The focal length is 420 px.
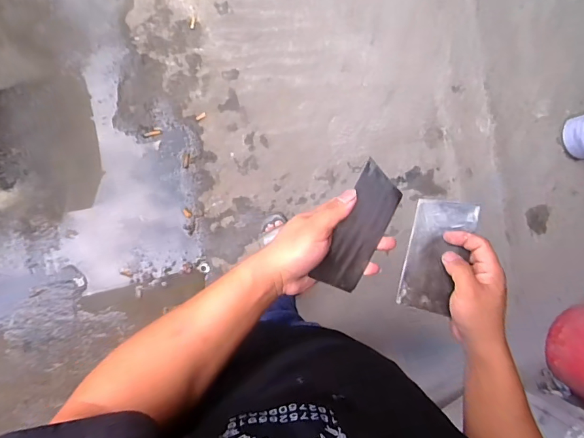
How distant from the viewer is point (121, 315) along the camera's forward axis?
52.95 inches

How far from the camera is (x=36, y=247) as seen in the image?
1310 mm

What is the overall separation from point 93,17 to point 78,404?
1313mm

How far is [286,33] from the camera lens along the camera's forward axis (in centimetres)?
132.4

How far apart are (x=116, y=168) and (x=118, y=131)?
0.115 m

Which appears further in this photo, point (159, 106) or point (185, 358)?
point (159, 106)

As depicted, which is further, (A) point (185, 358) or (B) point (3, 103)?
(B) point (3, 103)

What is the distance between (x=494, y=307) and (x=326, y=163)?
3.063 ft

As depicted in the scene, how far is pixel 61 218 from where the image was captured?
132.3 centimetres

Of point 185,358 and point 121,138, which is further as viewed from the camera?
point 121,138

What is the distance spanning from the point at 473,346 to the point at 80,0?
1.463m

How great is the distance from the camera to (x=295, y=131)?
1324mm

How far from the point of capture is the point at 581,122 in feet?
4.027

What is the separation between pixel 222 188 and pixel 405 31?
773 millimetres

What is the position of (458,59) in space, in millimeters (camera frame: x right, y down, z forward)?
(538, -515, 1299)

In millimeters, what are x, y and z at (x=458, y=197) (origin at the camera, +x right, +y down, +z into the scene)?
(538, -71, 1304)

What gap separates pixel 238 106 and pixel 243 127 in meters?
0.070

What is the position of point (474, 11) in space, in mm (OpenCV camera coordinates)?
(597, -679, 1316)

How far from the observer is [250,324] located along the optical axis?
0.414 m

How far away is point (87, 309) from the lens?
1.333m

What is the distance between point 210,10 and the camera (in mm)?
1354
